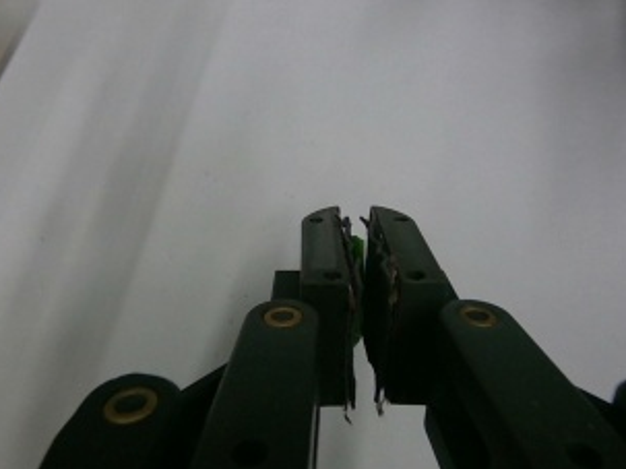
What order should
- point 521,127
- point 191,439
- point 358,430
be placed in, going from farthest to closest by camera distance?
point 521,127
point 358,430
point 191,439

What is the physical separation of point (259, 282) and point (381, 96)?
0.077 m

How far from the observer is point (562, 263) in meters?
0.140

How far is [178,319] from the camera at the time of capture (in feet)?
0.418

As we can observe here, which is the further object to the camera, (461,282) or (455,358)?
(461,282)

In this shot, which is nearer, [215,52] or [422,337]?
[422,337]

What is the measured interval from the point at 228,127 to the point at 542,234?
0.352 feet

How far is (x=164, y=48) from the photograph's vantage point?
6.11 inches

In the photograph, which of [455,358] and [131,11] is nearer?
[455,358]

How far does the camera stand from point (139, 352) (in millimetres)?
124

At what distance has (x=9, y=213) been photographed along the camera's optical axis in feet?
0.437

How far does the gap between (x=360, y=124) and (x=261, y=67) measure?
0.040 m

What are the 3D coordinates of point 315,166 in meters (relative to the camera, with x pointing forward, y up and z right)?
(0.145, 0.022, 0.001)

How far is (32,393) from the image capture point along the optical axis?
11.9cm

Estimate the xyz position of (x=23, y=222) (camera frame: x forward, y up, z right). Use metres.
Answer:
(0.133, 0.004, -0.086)

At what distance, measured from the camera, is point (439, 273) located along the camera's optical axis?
3.20 inches

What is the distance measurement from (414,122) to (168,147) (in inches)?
3.23

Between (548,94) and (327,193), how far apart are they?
0.090 meters

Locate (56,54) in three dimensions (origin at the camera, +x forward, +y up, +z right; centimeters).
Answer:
(15.2, 6.1, -8.8)

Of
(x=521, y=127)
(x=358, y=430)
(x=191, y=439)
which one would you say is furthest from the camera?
(x=521, y=127)

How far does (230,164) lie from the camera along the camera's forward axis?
0.143 m

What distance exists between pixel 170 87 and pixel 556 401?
14.2 cm

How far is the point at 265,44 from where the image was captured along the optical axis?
0.520 feet
